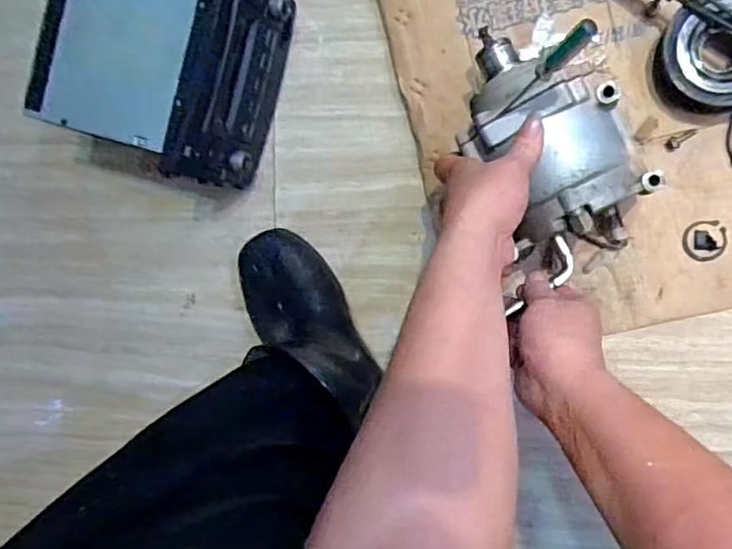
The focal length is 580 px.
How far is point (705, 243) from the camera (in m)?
0.549
